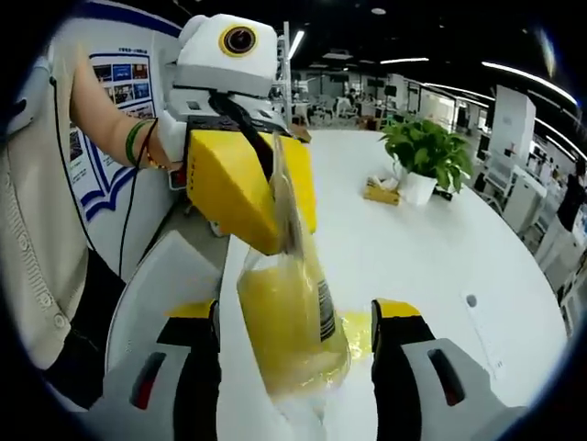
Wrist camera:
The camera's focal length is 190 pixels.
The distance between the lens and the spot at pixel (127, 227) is 1.247 m.
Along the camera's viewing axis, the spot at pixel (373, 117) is 4.904 m out.
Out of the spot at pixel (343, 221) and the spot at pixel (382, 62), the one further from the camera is the spot at pixel (382, 62).
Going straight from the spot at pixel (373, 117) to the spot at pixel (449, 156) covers 5.564 m.
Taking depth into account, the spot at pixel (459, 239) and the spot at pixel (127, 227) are 2.186 m apart.
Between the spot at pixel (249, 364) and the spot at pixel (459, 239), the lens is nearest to the spot at pixel (249, 364).
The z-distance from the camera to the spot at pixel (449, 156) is 0.468 m.
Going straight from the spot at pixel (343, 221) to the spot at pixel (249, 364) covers 0.466 m.
